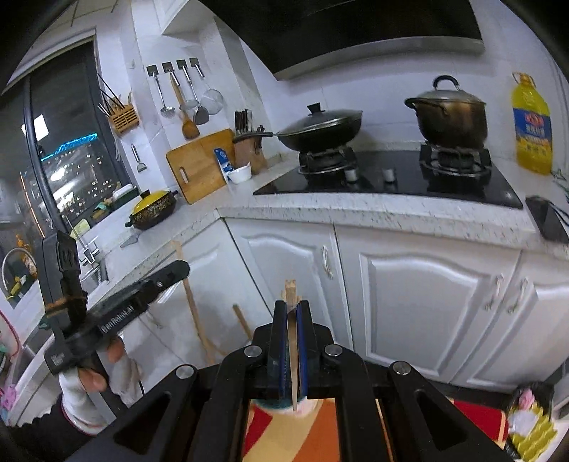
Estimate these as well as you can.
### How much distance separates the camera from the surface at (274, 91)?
915 mm

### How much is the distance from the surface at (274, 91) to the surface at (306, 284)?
970 mm

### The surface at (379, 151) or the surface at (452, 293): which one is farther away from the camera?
The surface at (379, 151)

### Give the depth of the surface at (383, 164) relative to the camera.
600 mm

